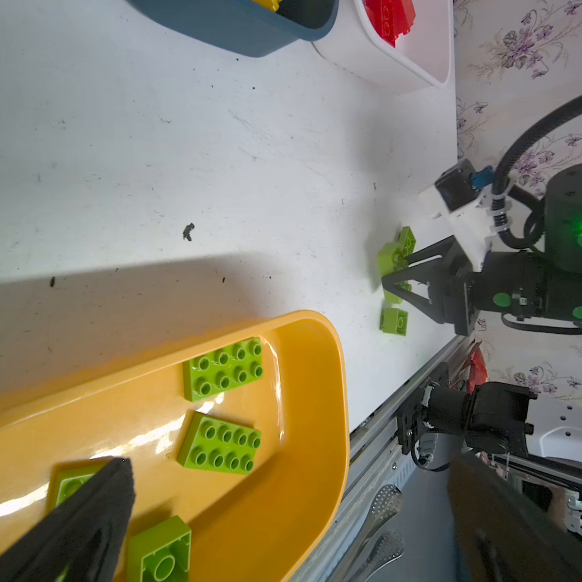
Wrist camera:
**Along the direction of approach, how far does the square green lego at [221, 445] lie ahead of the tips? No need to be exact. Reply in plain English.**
Something like 0.10 m.

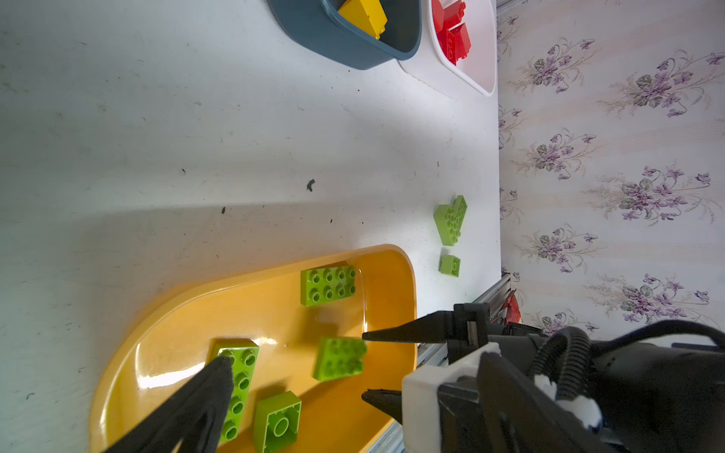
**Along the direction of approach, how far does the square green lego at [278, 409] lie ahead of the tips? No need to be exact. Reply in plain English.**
Something like 0.06 m.

